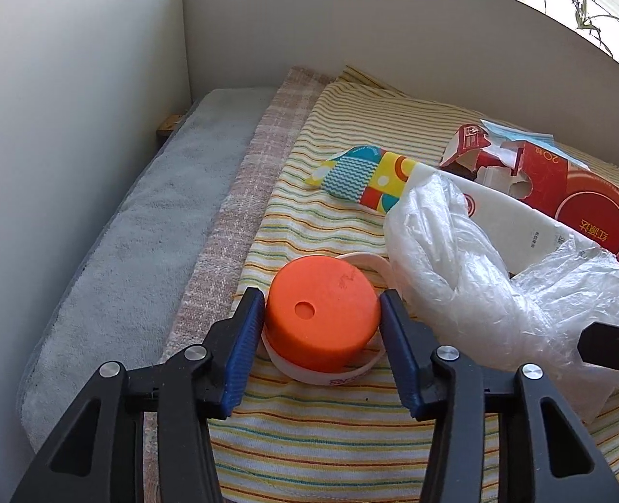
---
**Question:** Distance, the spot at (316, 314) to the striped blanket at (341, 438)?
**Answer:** 2.1 inches

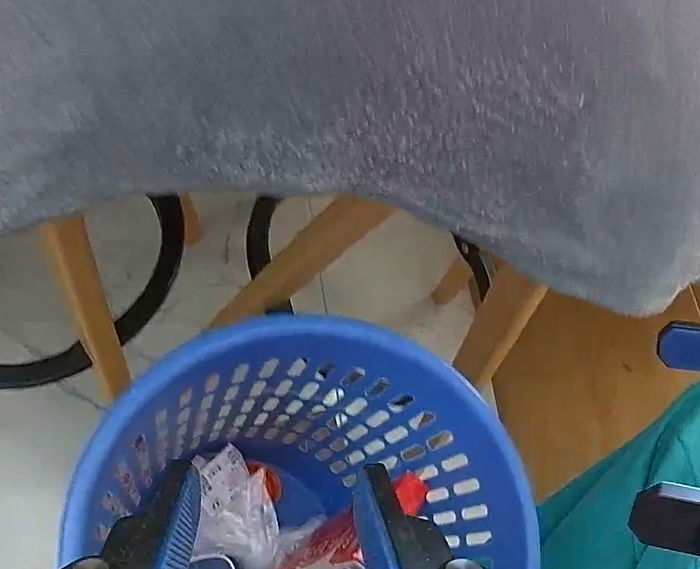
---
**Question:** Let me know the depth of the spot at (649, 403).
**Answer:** 21.2 inches

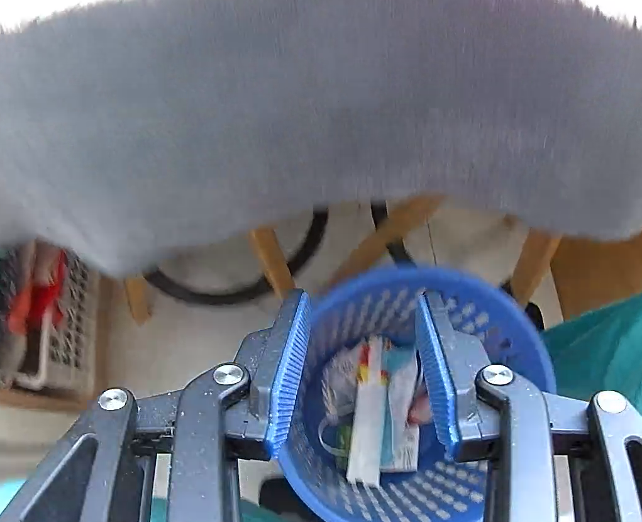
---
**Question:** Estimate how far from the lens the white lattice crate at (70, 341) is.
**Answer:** 20.3 inches

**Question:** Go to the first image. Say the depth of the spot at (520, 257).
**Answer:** 5.2 inches

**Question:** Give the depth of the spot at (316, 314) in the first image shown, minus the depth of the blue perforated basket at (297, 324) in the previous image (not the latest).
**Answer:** -5.8 inches

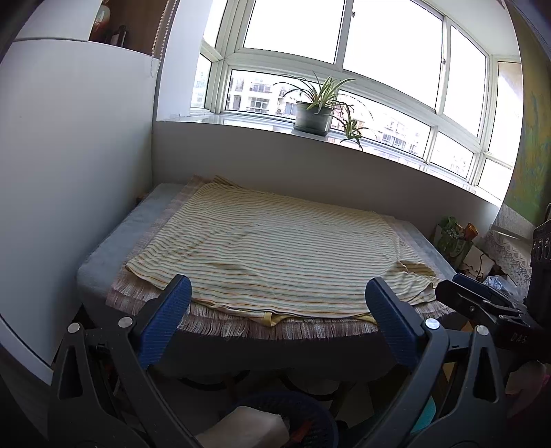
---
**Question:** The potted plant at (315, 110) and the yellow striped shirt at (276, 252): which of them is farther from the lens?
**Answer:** the potted plant

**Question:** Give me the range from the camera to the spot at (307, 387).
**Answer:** 21.4 inches

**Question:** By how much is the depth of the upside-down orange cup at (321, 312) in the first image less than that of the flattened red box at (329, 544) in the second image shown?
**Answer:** 9.4 inches

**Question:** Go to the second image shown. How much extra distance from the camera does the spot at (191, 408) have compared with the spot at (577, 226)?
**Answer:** 1.8 inches

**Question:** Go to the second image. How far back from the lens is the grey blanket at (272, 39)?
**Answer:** 5.3 inches

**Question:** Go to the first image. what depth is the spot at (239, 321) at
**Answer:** 3.8 inches

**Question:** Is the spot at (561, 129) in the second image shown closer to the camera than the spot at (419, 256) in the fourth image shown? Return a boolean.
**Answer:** true

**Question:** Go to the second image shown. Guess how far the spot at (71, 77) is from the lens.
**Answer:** 4.6 inches

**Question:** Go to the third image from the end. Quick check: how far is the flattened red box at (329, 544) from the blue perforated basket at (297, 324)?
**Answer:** 7.9 inches

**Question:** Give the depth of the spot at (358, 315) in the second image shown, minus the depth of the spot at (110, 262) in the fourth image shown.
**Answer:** 19.7 inches

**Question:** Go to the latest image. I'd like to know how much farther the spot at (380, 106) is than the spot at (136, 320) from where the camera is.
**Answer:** 44.7 inches

